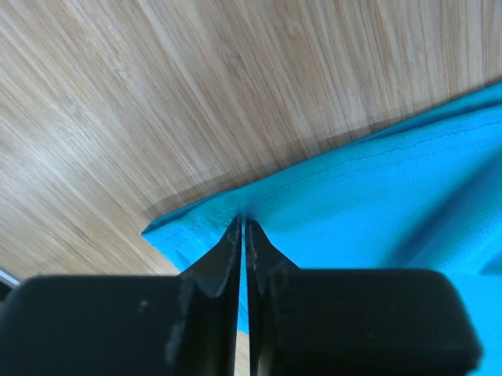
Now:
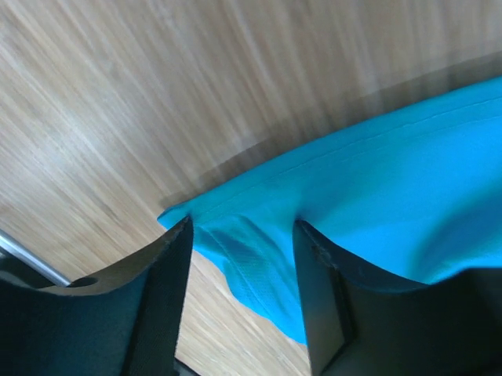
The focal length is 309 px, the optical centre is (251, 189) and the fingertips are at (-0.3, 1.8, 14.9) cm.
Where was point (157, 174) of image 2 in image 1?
[123, 200]
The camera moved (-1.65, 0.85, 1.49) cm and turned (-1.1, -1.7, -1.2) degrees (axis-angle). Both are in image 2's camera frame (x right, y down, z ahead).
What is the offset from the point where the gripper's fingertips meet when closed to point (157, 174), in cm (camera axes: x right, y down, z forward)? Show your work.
Match in image 1: (123, 200)
Lens distortion: small
Corrected for the turn = (123, 200) rotated by (1.1, 1.7, 1.2) degrees = (134, 191)
Shift in x = 134 − 157 = -23 px
Pixels from centre = 134 − 251 = -117 px
Depth = (focal length × move right − pixels from centre × move ahead) / shift = (309 × (-1.65) − (-117) × 1.49) / (-23) = (-509.85 − (-174.33)) / (-23) = -335.52 / (-23) = 14.6 cm
Right of the camera = (x − centre x) × depth / focal length = (157 − 251) × 14.6 / 309 = -4.4 cm
Down from the camera = (y − centre y) × depth / focal length = (174 − 189) × 14.6 / 309 = -0.7 cm
From the fingertips = (right, down, depth) − fingertips = (-4.4, -0.7, 14.6) − (-0.3, 1.8, 14.9) = (-4.1, -2.5, -0.3) cm
Would the fingertips close on that exact spot? no
